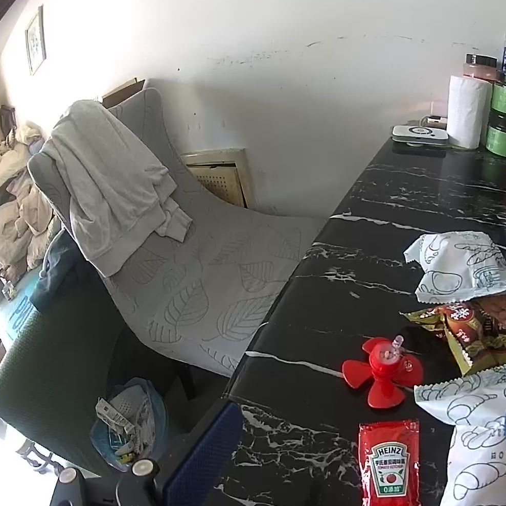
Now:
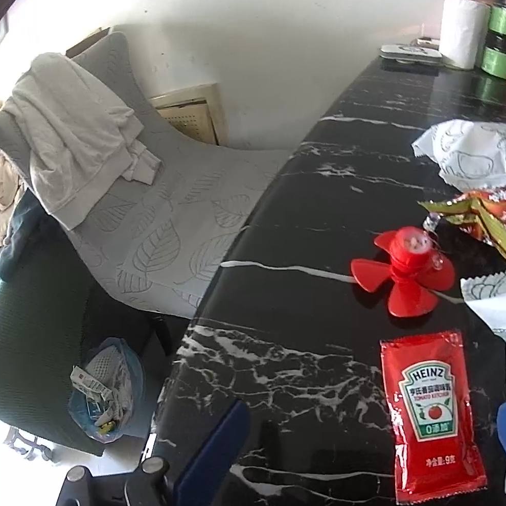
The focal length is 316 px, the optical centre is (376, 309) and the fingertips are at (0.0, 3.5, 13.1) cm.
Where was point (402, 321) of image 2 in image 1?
[377, 410]
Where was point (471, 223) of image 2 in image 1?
[441, 330]
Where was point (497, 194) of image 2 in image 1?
[458, 312]
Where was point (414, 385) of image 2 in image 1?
[379, 458]
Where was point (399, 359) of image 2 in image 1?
[370, 439]
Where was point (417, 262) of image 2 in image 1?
[389, 369]
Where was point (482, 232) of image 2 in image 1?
[447, 341]
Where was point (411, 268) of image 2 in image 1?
[385, 372]
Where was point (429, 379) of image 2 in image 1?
[390, 455]
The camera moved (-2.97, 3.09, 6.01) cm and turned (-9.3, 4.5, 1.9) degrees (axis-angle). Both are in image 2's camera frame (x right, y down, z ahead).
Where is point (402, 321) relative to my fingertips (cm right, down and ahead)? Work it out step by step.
In image 1: (377, 410)
Lens distortion: small
Corrected for the turn = (377, 410) rotated by (9.3, -4.5, -1.9) degrees = (355, 356)
Shift in x = 355 - 402 = -47 px
Pixels from centre = 355 - 376 = -21 px
Depth = (focal length * move right - pixels from centre * move ahead) / shift = (316 * (-2.97) - (-21) * 6.01) / (-47) = (-938.52 - (-126.21)) / (-47) = -812.31 / (-47) = 17.3 cm
Right of the camera = (x - centre x) * depth / focal length = (402 - 376) * 17.3 / 316 = 1.4 cm
Down from the camera = (y - centre y) * depth / focal length = (321 - 309) * 17.3 / 316 = 0.7 cm
Offset = (right, down, depth) - fingertips = (1.4, 0.7, 17.3) - (0.0, 3.5, 13.1) = (1.4, -2.8, 4.2) cm
Between the fingers? no
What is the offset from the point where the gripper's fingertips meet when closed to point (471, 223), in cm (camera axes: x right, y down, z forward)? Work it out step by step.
In image 1: (441, 330)
Lens distortion: too large to triangulate
Depth by eye: about 17.3 cm
Right of the camera: about 5.5 cm
Down from the camera: about -5.0 cm
Offset = (right, down, depth) - fingertips = (5.5, -5.0, 17.3) - (0.0, 3.5, 13.1) = (5.5, -8.5, 4.2) cm
Between the fingers? no
